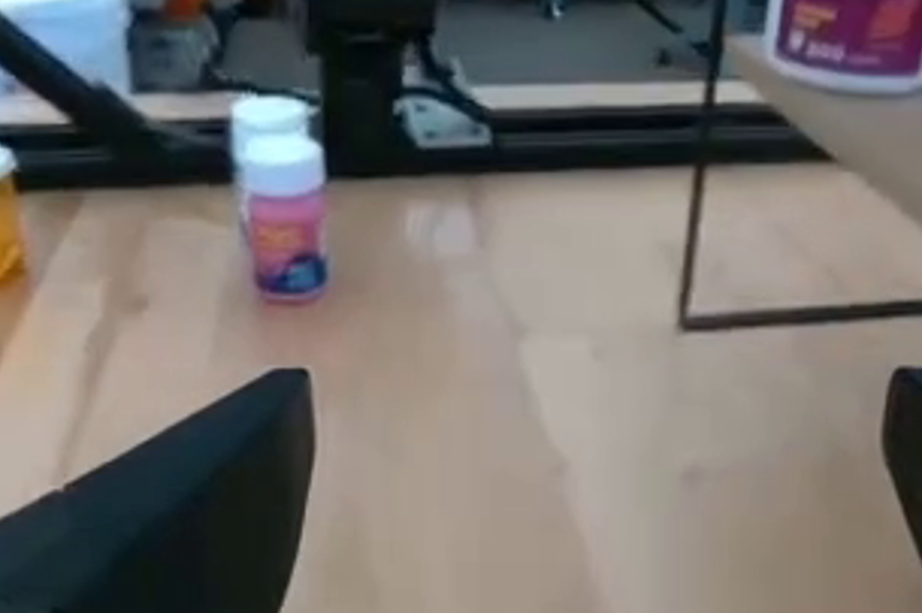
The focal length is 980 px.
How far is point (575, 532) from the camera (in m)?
0.354
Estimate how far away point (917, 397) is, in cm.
10.0
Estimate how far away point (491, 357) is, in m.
0.455
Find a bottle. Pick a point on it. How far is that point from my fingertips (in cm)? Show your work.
Where the fingertips would meet: pixel (597, 404), depth ≈ 10.9 cm
Bottle: pixel (279, 158), depth ≈ 46.8 cm
Forward = object depth − fingertip depth = 46.8 − 10.9 = 35.9 cm
Right of the fingertips ≈ -11.7 cm
Down from the fingertips ≈ -5.7 cm
Distance = √(forward² + right² + down²) = √(35.9² + (-11.7)² + (-5.7)²) = 38.2 cm
